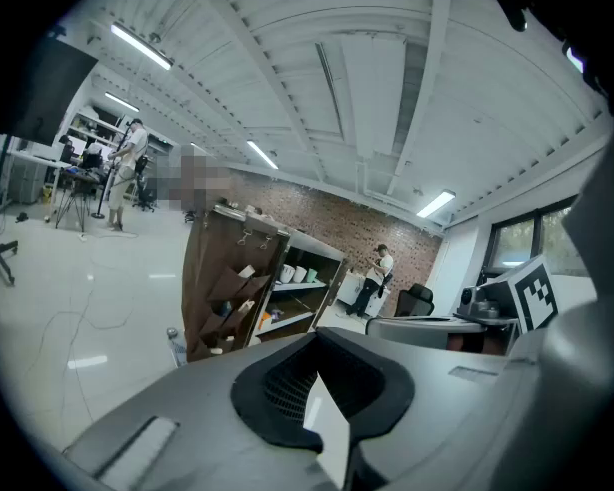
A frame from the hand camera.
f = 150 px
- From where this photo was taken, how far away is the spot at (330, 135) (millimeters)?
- 2269 mm from the camera.
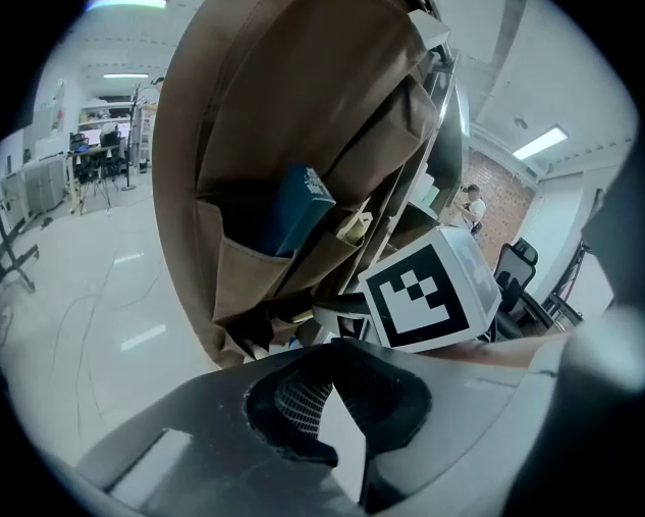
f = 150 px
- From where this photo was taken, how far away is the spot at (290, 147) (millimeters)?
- 99 mm from the camera.
